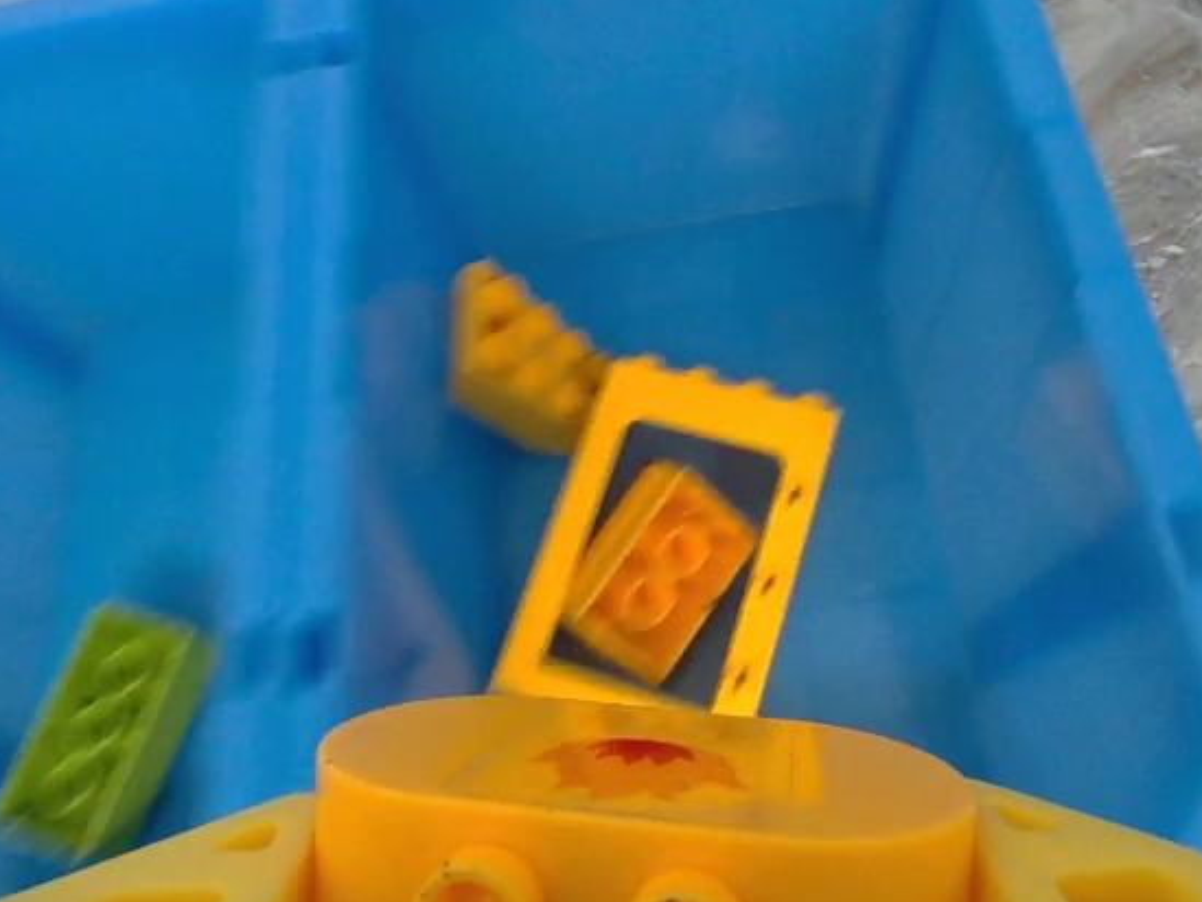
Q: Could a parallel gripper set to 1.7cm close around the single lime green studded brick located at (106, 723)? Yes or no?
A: no
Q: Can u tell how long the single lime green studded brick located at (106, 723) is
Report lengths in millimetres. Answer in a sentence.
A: In the real world, the longest dimension of the single lime green studded brick located at (106, 723) is about 70mm.
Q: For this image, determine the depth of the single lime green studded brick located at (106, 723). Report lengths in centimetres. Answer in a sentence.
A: In camera coordinates, the single lime green studded brick located at (106, 723) has a depth of 24.0cm.
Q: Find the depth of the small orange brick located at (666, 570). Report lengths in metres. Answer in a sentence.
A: From where the picture was taken, the small orange brick located at (666, 570) is about 0.215m away.
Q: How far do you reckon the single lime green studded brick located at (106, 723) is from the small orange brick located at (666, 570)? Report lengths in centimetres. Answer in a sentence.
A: The straight-line distance between the single lime green studded brick located at (106, 723) and the small orange brick located at (666, 570) is 16.6cm.
